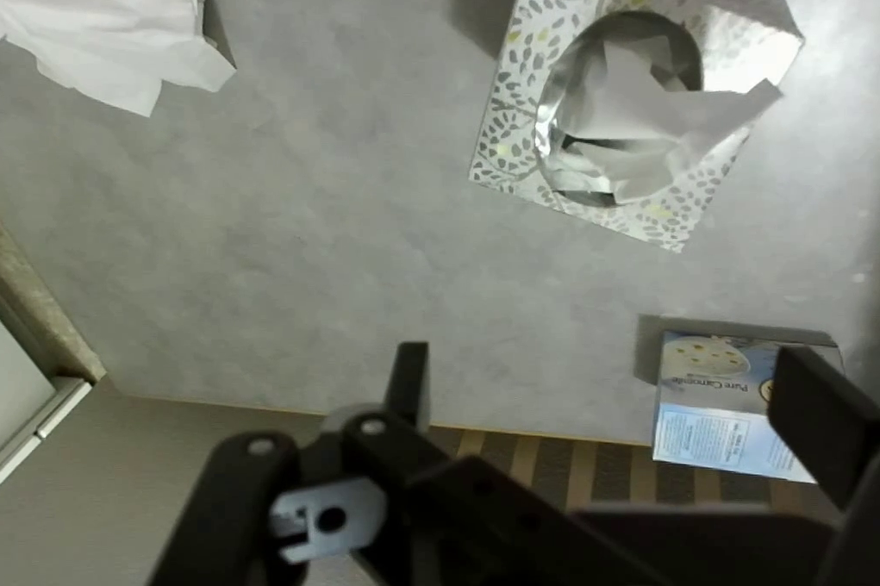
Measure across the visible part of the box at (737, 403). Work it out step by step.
True span ≈ 10.0 cm
Edge pixels: (731, 470), (744, 336)
Span in pixels = sqrt((744 - 731)^2 + (470 - 336)^2) = 135 px
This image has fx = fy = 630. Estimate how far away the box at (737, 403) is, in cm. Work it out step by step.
Distance = focal length * true span / span in pixels = 630 * 10.0 / 135 = 46.7 cm
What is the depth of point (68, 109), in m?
0.529
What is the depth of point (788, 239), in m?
0.429
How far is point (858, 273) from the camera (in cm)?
43.2
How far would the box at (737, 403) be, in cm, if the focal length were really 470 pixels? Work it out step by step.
Distance = focal length * true span / span in pixels = 470 * 10.0 / 135 = 34.8 cm
